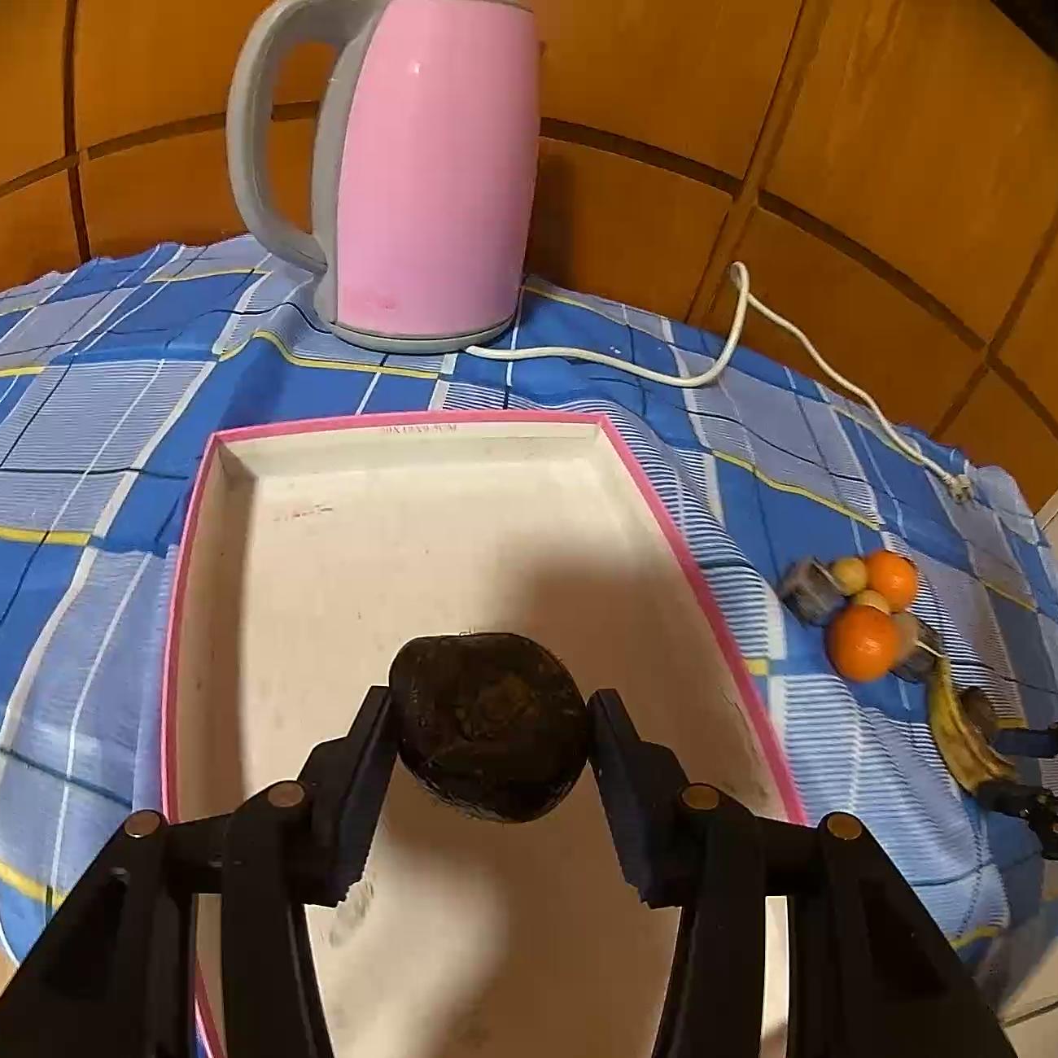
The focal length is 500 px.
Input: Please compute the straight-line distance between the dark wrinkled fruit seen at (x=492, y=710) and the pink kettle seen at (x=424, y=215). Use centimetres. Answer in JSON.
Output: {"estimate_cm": 25.5}
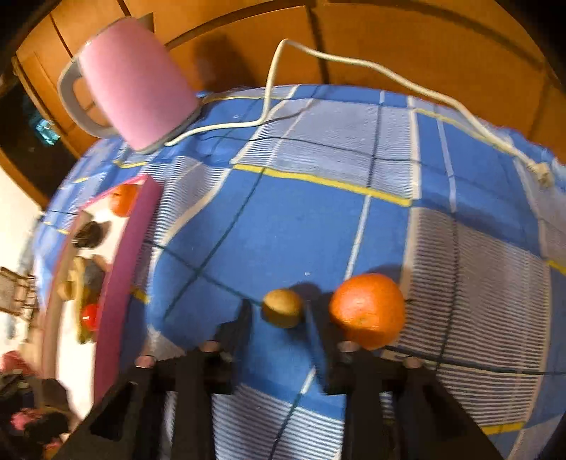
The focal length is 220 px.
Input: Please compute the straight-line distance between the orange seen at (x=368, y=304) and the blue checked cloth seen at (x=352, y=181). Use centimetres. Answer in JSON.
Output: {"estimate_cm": 11.1}
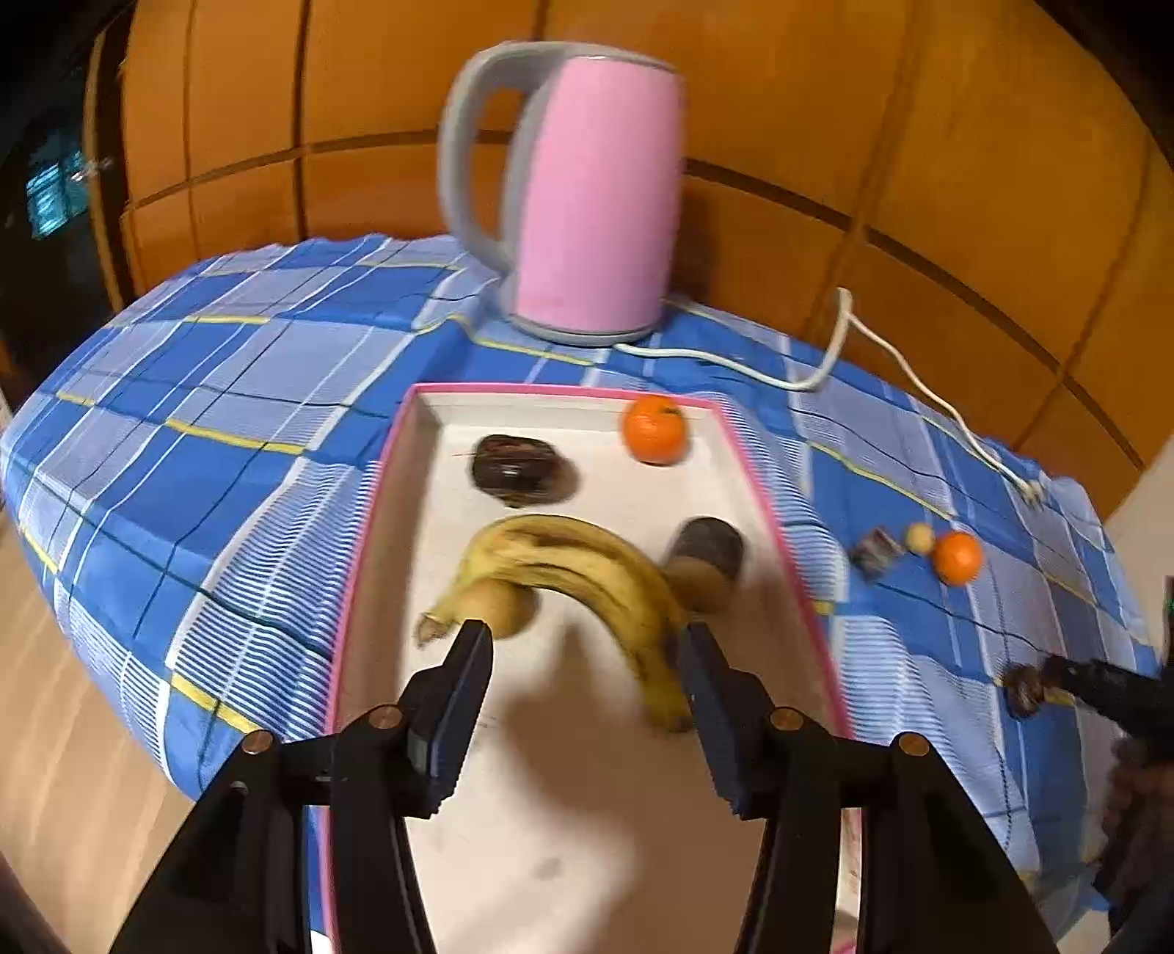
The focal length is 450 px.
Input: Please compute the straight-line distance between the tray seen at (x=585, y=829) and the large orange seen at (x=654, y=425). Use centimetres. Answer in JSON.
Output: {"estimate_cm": 19.7}
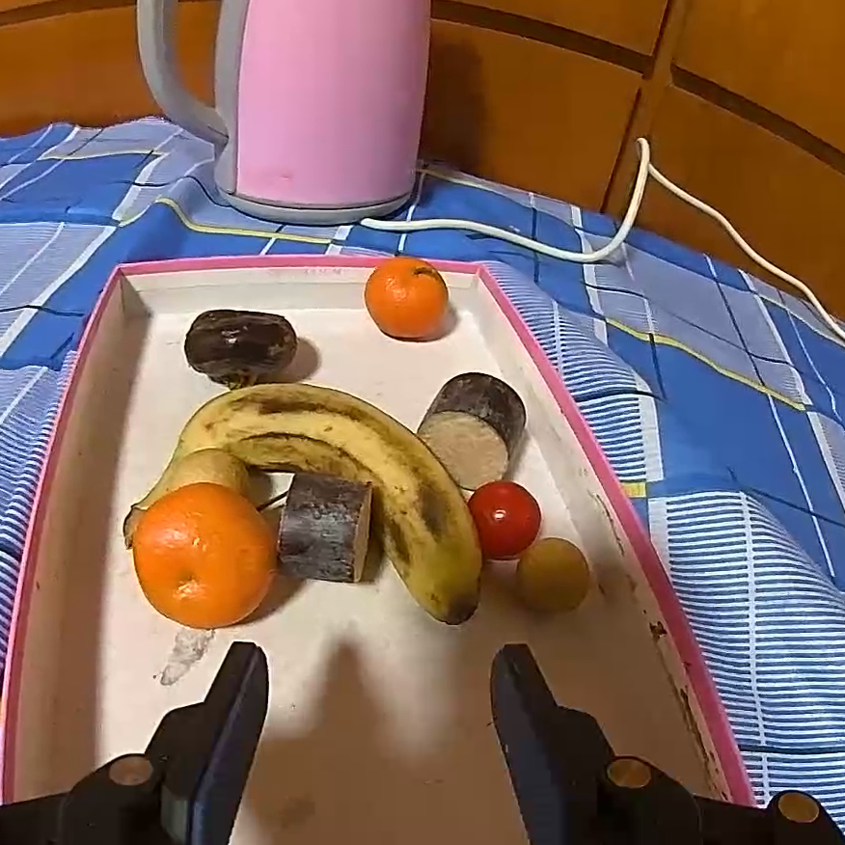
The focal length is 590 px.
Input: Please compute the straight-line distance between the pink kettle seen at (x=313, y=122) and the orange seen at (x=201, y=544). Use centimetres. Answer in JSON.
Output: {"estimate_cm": 28.5}
